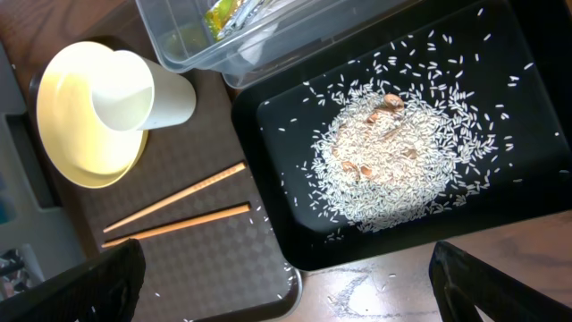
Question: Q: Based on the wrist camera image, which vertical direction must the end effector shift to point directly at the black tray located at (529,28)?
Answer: Up.

